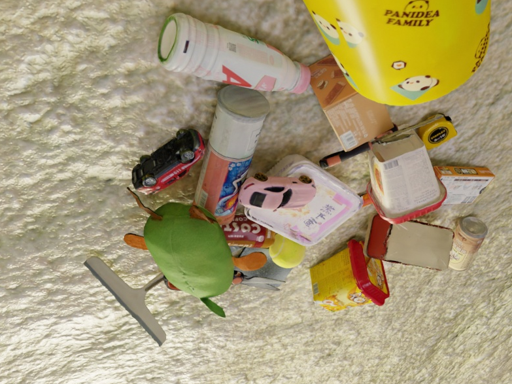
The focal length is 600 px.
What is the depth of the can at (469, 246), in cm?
123.0
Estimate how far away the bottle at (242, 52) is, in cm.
75.0
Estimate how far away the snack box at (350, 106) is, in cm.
82.5
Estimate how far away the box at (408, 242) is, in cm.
112.0
